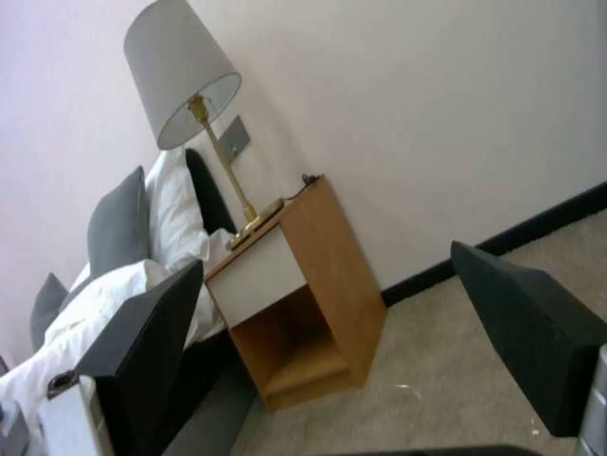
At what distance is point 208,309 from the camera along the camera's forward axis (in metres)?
1.030

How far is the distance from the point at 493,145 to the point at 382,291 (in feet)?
1.624

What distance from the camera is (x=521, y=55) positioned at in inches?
30.12

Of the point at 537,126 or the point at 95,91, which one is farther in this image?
the point at 95,91

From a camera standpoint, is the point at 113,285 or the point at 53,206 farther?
the point at 53,206

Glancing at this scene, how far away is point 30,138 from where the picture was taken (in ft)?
6.266

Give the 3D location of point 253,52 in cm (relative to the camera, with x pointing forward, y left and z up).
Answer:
(109.9, 17.7, 45.4)

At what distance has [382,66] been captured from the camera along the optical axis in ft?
3.016

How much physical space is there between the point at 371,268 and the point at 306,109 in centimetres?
47.7

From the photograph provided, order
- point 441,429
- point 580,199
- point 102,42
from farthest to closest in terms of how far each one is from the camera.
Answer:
point 102,42 → point 580,199 → point 441,429

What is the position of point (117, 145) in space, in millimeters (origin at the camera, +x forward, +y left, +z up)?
(1554, 929, 295)

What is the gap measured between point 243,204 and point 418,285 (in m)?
0.624

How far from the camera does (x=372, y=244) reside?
1092 mm

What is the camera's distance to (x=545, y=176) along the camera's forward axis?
81.3 centimetres

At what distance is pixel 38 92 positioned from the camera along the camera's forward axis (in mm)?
1734

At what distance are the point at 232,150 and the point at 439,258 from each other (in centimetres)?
82.6

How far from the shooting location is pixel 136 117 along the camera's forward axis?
1.443 metres

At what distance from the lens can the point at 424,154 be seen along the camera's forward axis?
3.064 ft

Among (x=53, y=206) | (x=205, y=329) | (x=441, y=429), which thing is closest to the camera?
(x=441, y=429)

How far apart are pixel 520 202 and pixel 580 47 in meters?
0.299

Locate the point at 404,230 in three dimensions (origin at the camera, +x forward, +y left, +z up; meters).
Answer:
(1.025, -0.334, -0.017)

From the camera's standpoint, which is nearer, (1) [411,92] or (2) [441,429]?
(2) [441,429]

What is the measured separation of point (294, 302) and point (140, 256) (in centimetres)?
59.3
